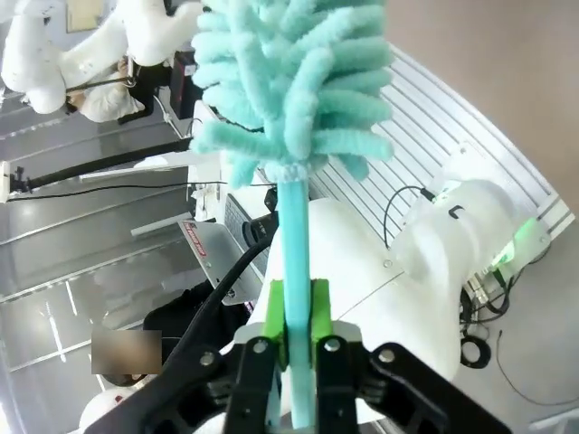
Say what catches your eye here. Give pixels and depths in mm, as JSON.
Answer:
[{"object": "fluffy turquoise duster", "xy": [289, 82], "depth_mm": 96}]

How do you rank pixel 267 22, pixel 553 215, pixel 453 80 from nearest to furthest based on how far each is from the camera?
pixel 267 22, pixel 453 80, pixel 553 215

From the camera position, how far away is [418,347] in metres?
0.27

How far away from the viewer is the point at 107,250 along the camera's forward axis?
275.6 cm

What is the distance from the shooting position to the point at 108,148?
3483mm

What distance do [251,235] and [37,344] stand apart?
8.381ft

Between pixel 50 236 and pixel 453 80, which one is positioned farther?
pixel 50 236

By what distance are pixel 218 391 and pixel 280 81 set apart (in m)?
0.10

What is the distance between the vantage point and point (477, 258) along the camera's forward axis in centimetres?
39.7

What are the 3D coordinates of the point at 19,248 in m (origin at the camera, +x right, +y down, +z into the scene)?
(-2.626, 0.235, 2.402)

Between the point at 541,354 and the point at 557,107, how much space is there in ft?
4.46

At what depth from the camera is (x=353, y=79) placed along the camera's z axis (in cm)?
10.1

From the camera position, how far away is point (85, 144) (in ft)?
11.25

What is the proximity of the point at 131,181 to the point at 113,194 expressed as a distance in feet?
0.87

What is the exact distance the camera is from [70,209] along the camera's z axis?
112.05 inches

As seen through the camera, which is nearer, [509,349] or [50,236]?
[509,349]

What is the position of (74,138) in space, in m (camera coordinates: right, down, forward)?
(-2.717, -1.084, 3.422)

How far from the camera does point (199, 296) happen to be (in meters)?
1.73
